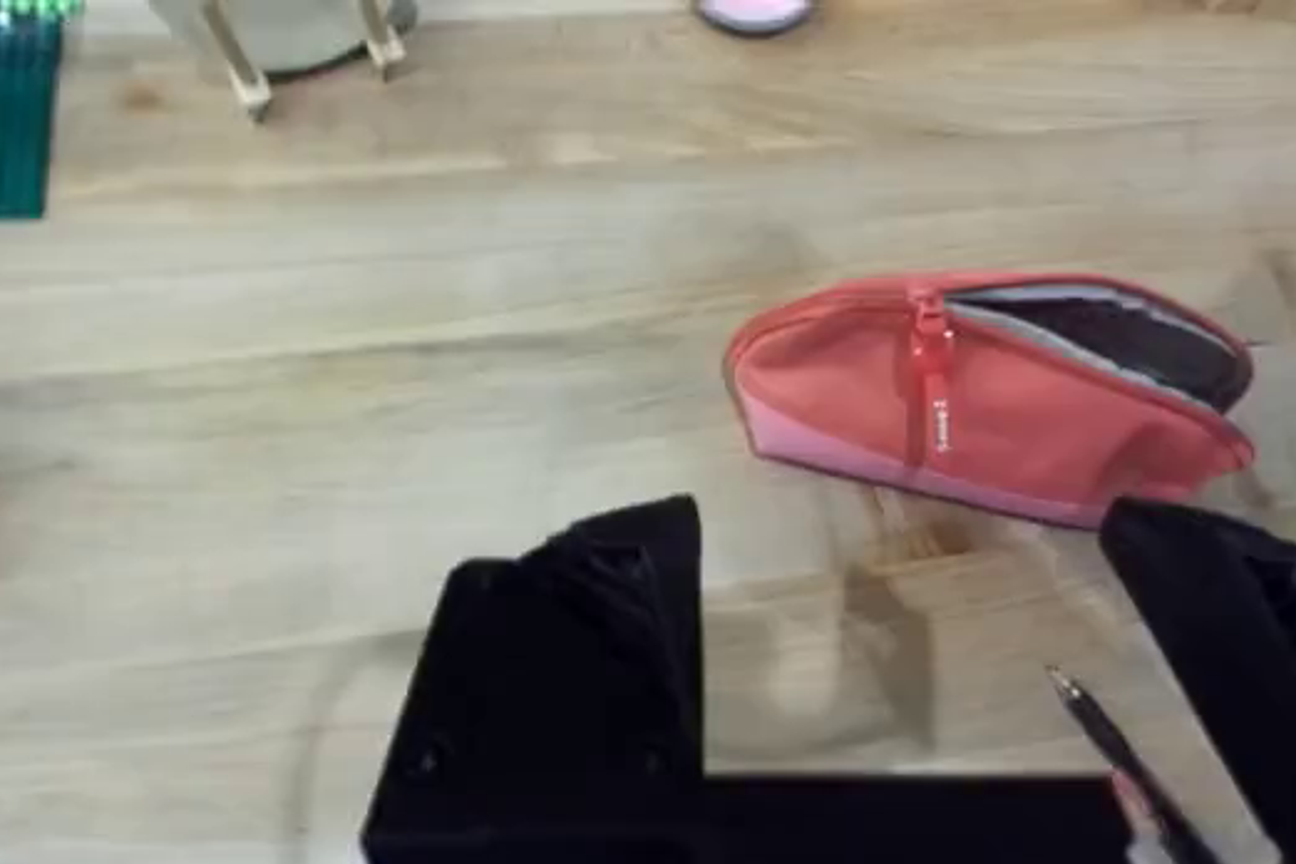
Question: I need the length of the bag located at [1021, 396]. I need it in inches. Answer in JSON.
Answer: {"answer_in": 8.8}

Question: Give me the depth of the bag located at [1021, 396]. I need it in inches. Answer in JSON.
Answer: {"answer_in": 15.1}

